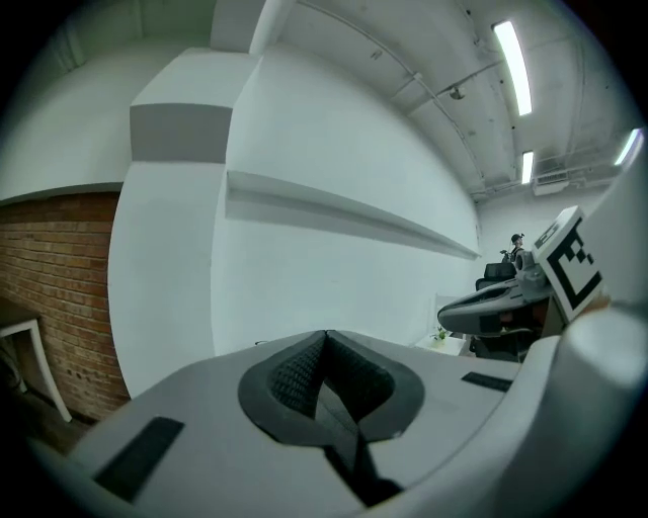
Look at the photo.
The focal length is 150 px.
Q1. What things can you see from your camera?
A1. I can see a grey and black gripper, white walls, a brick wall section, a table with a pale leg, a black-and-white square marker, a dark chair and ceiling lights.

Q2. Give me the depth of the white wall seen at (335, 254). Give it in centimeters. A rough figure will do. Reply in plain English.
A2. 91 cm or so.

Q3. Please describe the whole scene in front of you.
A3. I'm in an indoor room with tall white walls, a section of red-brown brick on the left, and a white ceiling with bright lights and exposed pipes. My gripper fills the lower part of the view, and nothing appears to be held in it. On the right there is a black-and-white square marker, with a dark chair and other equipment in the background.

Q4. distance from camera to the spot at (294, 219) (centimeters)? A rough figure will do. Reply in plain English.
A4. 80 cm from the camera.

Q5. Depth order question: does the spot at (392, 286) come after the spot at (463, 265) going away from the camera? Write 1 for yes and 0 for no.
A5. 0

Q6. What's the depth to the spot at (421, 279) (centimeters)? A rough figure will do. Reply in plain English.
A6. It's roughly 145 cm from the lens.

